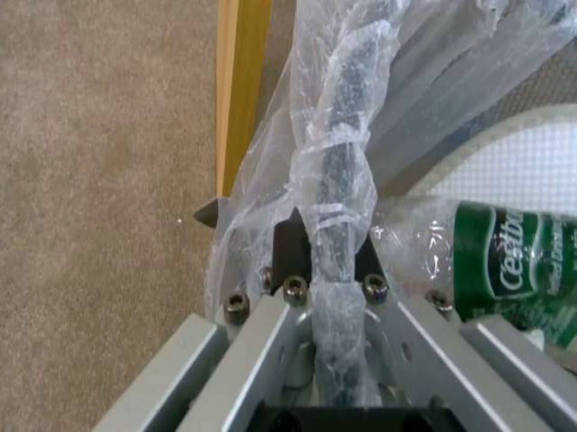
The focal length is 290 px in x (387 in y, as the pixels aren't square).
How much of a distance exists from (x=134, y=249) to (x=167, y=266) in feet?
0.154

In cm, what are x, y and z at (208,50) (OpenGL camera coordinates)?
(-16.0, 25.4, -59.1)

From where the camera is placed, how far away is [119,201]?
417 millimetres

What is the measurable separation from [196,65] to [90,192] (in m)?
0.270

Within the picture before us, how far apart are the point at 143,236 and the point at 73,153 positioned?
14.6 centimetres

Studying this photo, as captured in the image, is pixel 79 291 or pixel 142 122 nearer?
pixel 79 291

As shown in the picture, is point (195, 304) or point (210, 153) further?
point (210, 153)

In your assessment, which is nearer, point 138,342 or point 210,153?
point 138,342

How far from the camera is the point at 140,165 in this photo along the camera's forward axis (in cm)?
44.9

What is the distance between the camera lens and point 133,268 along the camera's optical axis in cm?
38.6

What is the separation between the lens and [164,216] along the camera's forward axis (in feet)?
1.403

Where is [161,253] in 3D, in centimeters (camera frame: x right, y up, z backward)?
(-17.4, -3.6, -40.4)

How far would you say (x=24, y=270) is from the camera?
1.150 feet

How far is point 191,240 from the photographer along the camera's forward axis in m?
0.424

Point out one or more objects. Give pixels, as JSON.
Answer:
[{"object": "green-labelled bottle", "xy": [511, 263]}]

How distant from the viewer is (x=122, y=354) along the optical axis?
345 mm

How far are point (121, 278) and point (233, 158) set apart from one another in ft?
0.652

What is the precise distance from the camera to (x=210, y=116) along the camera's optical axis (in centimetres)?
52.4
